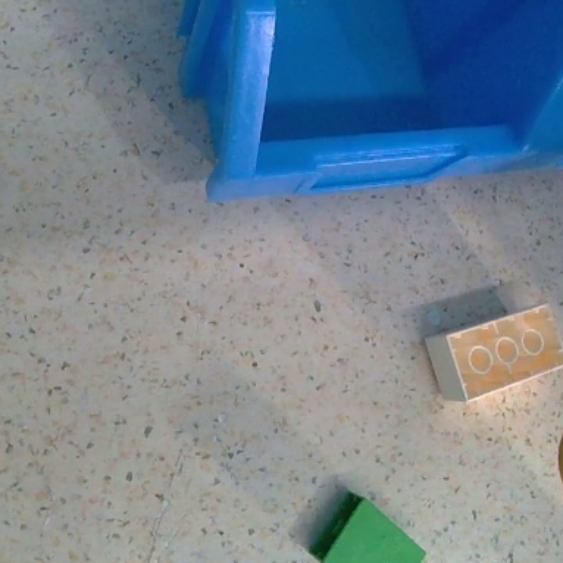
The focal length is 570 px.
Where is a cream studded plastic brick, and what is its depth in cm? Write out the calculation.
Location: (481, 359)
Opposite edges: (487, 322), (507, 385)
Size in pixels = √((507 - 487)² + (385 - 322)²) = 66 px
Physical size ≈ 3.0 cm
Distance = focal length × physical size / size in pixels = 570 × 3.0 / 66 = 25.9 cm
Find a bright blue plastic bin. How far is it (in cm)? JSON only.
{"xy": [393, 28], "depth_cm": 32.5}
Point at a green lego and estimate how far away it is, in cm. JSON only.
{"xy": [360, 546], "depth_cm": 23.9}
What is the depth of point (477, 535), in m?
0.269
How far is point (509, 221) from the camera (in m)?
0.320
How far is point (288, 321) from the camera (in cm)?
26.9
